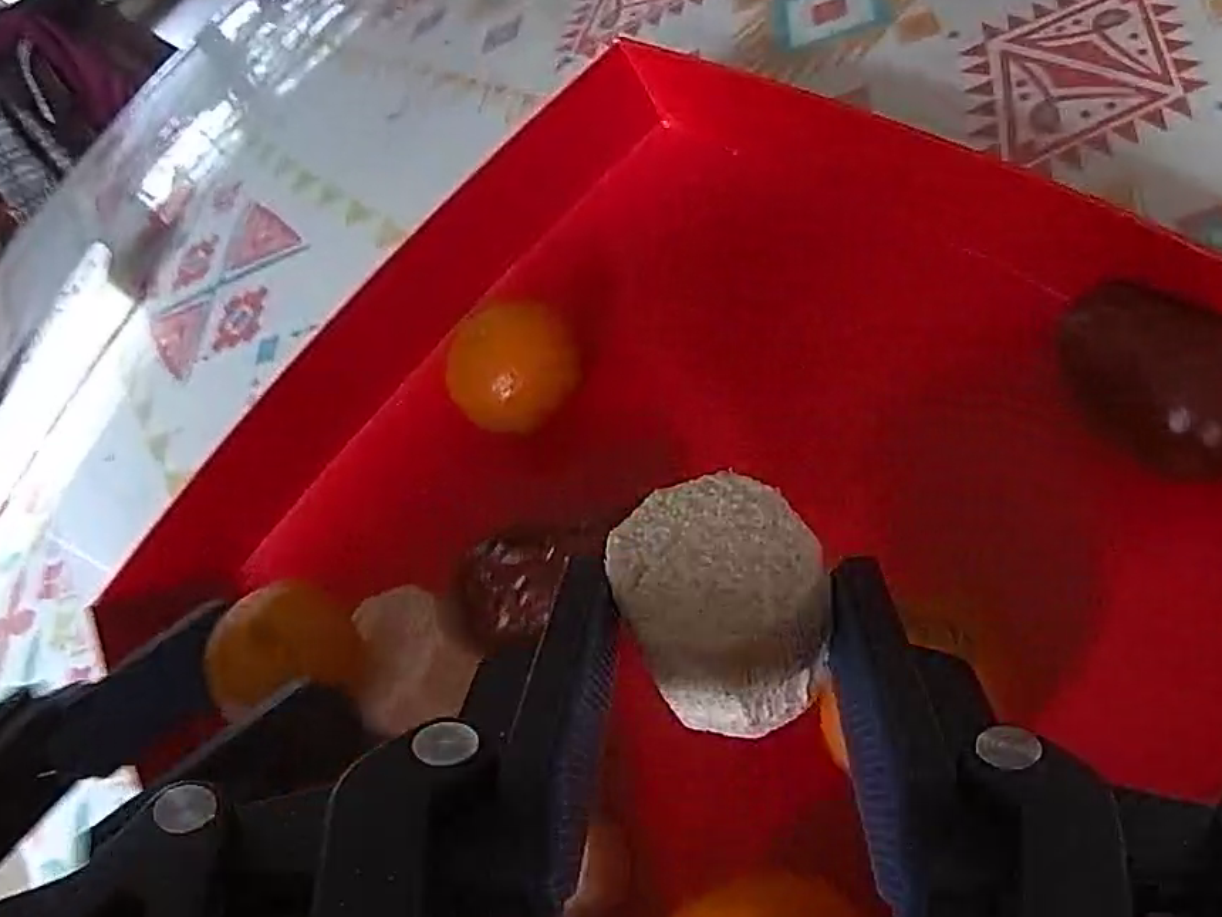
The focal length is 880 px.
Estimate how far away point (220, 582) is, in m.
0.225
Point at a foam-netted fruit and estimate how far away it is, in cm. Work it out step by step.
Pixel: (721, 602)
Edges: (639, 649), (823, 556)
Size in pixels = √((823 - 639)² + (649 - 556)²) = 206 px
Real size ≈ 2.6 cm
Distance from the camera = focal length × real size / size in pixels = 880 × 2.6 / 206 = 11.1 cm
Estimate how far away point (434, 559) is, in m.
0.204
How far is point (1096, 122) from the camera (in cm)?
20.9
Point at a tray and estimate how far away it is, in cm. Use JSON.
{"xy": [1154, 253], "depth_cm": 14.7}
